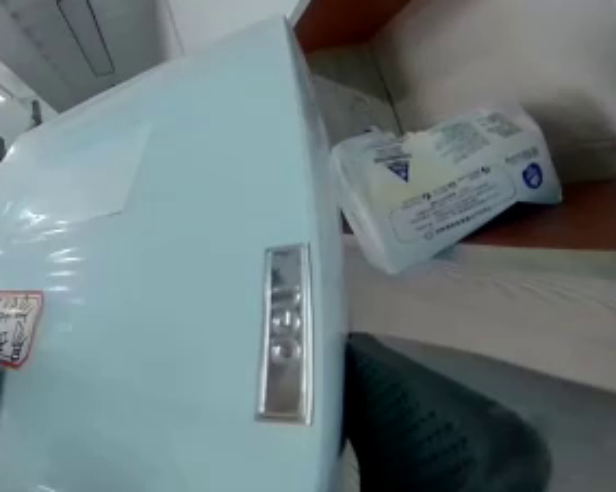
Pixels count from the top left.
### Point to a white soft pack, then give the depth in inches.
447,183, 8.1 inches

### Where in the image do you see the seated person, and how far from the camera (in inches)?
seated person not found

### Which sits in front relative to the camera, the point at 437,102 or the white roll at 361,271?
not in view

